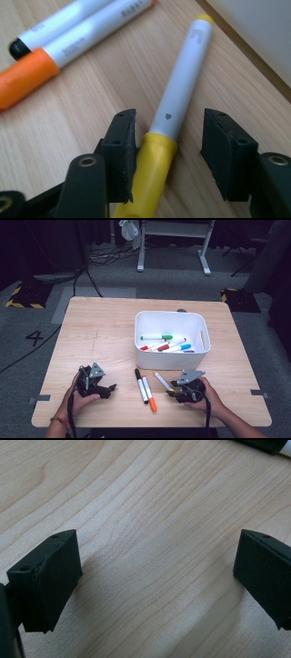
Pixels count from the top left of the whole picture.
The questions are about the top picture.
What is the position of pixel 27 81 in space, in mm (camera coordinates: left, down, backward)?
(63, -15, -113)

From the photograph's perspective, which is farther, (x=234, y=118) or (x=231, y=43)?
(x=231, y=43)

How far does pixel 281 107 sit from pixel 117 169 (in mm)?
105

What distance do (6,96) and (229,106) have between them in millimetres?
122

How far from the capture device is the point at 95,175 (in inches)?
2.35

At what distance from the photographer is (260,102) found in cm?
12.1

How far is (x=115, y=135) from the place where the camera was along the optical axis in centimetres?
7.3

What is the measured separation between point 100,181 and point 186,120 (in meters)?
0.070

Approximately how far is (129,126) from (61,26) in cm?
8.7

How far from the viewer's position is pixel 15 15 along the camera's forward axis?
15.2 cm

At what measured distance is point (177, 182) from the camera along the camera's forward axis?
0.337ft

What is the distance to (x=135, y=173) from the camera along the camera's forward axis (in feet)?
0.274

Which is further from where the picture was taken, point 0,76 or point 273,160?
point 0,76

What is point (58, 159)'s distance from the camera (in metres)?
0.108

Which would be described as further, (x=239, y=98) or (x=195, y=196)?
(x=239, y=98)

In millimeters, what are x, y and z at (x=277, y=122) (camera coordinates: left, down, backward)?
(-75, 8, -115)

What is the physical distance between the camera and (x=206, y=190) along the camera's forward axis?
0.101m

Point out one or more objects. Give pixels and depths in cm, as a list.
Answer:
- yellow marker [174, 111]: 10.9 cm
